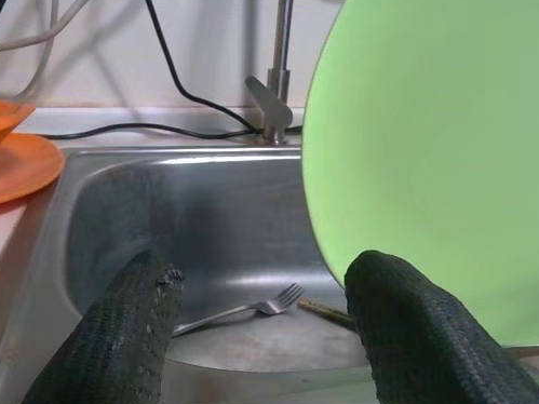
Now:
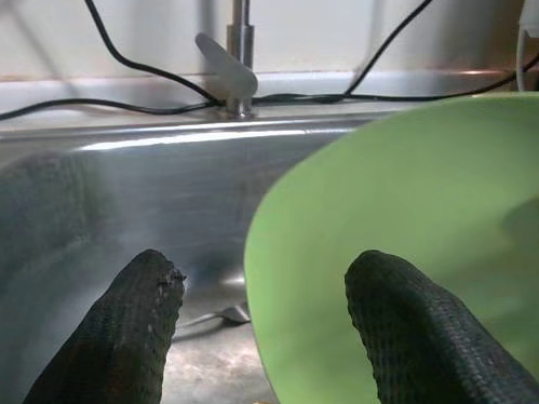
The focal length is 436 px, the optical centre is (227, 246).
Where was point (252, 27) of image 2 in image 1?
[288, 71]
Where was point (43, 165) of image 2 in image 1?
[122, 176]
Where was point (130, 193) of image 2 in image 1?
[185, 202]
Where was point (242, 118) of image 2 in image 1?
[277, 144]
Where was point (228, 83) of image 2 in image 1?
[268, 115]
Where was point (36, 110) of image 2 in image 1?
[106, 131]
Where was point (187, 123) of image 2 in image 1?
[232, 146]
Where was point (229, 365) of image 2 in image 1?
[263, 346]
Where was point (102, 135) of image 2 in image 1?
[165, 153]
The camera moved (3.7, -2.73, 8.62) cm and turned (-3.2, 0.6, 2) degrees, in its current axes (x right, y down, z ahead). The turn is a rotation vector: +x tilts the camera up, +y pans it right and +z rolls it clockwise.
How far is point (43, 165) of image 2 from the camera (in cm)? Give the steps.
Same point in image 1: (122, 176)
Lens distortion: small
With the camera's turn undone = (122, 176) rotated by (3.2, -0.6, -2) degrees = (113, 154)
Disparity in x = 113 - 43 = 70 px
Pixels from centre = 113 - 227 = -114 px
Depth = (focal length · move right - pixels from centre · move ahead) / disparity = (436 · 3.7 - (-114) · 8.62) / 70 = (1613.2 - (-982.68)) / 70 = 2595.88 / 70 = 37.1 cm
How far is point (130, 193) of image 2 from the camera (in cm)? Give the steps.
Same point in image 1: (185, 202)
Lens distortion: small
With the camera's turn undone = (185, 202) rotated by (3.2, -0.6, -2) degrees = (178, 179)
Disparity in x = 178 - 130 = 48 px
Pixels from centre = 178 - 227 = -49 px
Depth = (focal length · move right - pixels from centre · move ahead) / disparity = (436 · 3.7 - (-49) · 8.62) / 48 = (1613.2 - (-422.38)) / 48 = 2035.58 / 48 = 42.4 cm
